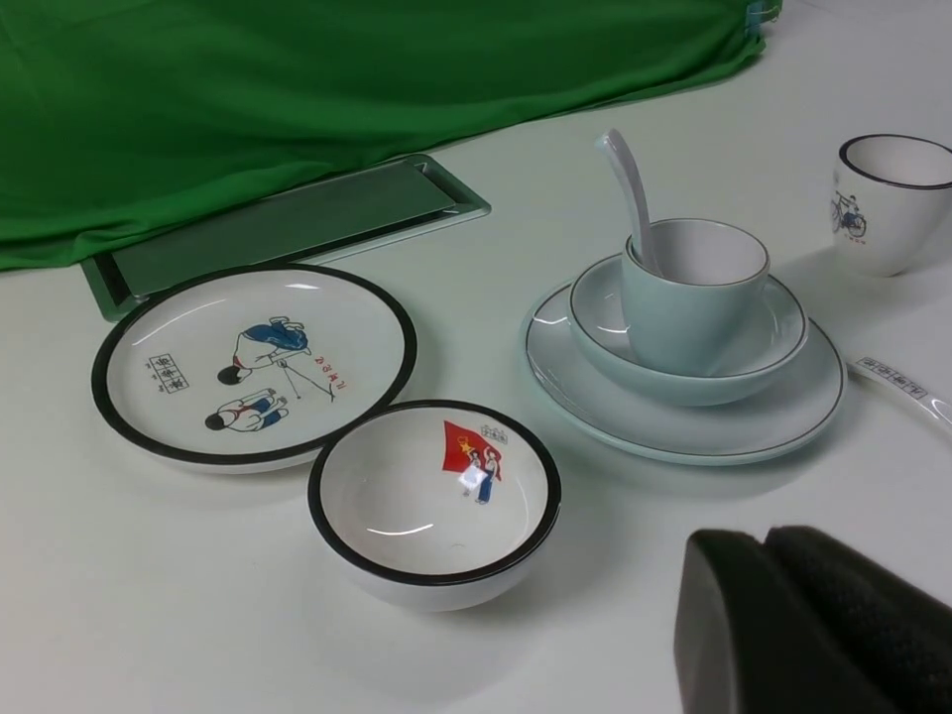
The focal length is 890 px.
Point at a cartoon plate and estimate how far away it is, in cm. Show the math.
Position in the image: (265, 353)
Opposite edges: (93, 384), (415, 355)
Apparent size = sqrt((415 - 93)^2 + (384 - 355)^2) = 323 px
True size ≈ 18.9 cm
Distance from the camera = focal length * true size / apparent size = 890 * 18.9 / 323 = 52.1 cm
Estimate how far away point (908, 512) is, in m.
0.46
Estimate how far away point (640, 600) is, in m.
0.42
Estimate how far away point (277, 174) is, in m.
0.72
